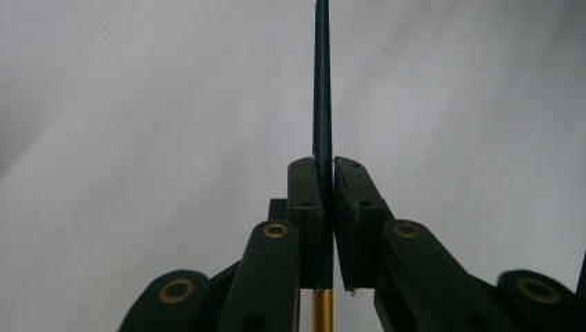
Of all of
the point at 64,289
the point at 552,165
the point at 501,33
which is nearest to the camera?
the point at 64,289

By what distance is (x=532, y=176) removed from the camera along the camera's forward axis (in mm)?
169

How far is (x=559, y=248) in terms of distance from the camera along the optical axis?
0.512 feet

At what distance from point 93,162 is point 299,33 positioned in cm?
14.9

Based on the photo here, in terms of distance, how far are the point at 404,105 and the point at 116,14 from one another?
202 millimetres

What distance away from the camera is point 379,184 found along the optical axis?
0.167 metres

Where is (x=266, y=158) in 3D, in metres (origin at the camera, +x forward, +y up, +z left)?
(0.171, 0.004, 0.016)

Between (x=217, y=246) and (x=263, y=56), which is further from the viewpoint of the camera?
(x=263, y=56)

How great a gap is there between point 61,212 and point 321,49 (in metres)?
0.160

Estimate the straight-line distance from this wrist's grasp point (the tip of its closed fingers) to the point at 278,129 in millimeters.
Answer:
72

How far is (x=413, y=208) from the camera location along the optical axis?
6.38 inches

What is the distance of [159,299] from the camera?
0.177 feet

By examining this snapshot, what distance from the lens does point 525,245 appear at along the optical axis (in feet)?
0.512

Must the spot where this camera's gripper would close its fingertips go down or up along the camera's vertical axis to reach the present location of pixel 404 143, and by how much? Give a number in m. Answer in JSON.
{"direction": "up", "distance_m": 0.021}

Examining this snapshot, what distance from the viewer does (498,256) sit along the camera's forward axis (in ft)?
0.506

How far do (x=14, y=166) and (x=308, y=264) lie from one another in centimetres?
18.6

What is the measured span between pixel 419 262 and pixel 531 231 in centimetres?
14.2

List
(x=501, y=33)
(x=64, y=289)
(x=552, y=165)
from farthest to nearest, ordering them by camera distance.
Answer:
(x=501, y=33) → (x=552, y=165) → (x=64, y=289)

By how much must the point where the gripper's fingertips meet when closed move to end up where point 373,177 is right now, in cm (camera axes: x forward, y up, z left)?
(5.4, 0.1, -3.5)

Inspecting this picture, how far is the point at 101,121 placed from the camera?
0.178 meters

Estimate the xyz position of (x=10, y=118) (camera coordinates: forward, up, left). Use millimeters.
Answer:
(178, 28, 169)

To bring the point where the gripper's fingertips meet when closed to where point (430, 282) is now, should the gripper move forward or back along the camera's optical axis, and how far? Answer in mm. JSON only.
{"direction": "back", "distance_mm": 59}

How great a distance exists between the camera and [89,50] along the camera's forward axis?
0.195 metres

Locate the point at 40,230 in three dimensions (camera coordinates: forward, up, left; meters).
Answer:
(0.156, -0.034, 0.133)

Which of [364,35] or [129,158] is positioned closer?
[129,158]

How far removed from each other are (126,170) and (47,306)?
0.242ft

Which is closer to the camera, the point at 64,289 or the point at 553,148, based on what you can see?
the point at 64,289
